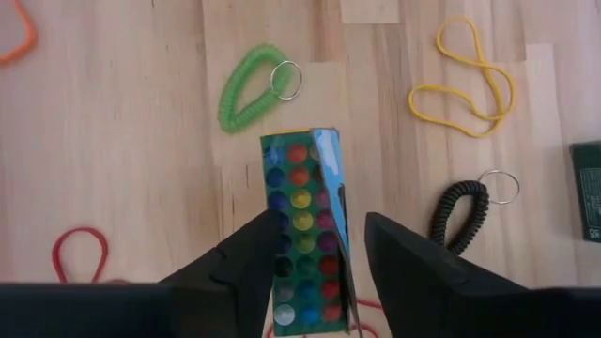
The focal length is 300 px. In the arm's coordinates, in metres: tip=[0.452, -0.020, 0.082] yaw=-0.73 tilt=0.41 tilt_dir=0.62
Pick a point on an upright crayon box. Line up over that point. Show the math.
Upright crayon box: at (282, 203)
Where the gripper would land: (328, 223)
Offset right in the image: about -0.017 m
Offset up in the image: about 0.007 m
Image right, in the arm's axes = (cos(yaw), sin(yaw)) = (cos(-0.73), sin(-0.73)) = (0.745, -0.667)
Image up, in the arm's axes = (-sin(yaw), cos(yaw)) = (0.667, 0.745)
Move = offset right * image right + offset up * image up = -0.017 * (0.745, -0.667) + 0.007 * (0.667, 0.745) = (-0.008, 0.017) m
Goal = tip + move = (0.452, -0.020) + (-0.008, 0.017) = (0.444, -0.003) m
Distance to move = sqrt((-0.008)^2 + 0.017^2) = 0.019 m
Lined up before moving (within 0.02 m)? 0.019 < 0.02, so yes
